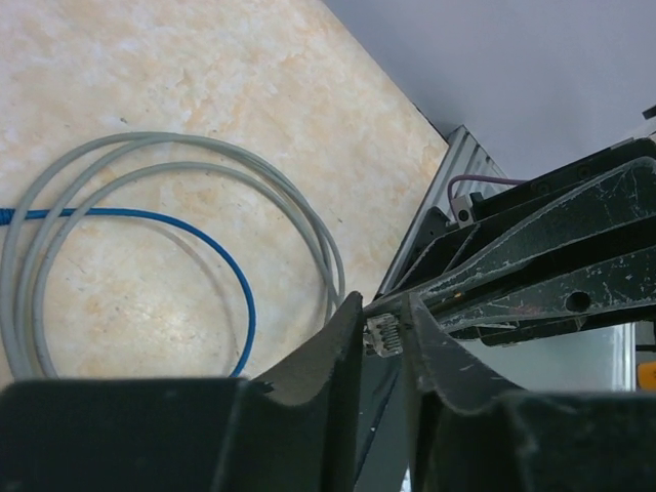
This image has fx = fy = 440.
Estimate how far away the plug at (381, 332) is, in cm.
16.4
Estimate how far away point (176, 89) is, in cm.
43.8
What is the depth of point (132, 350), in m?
0.338
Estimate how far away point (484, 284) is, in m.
0.169
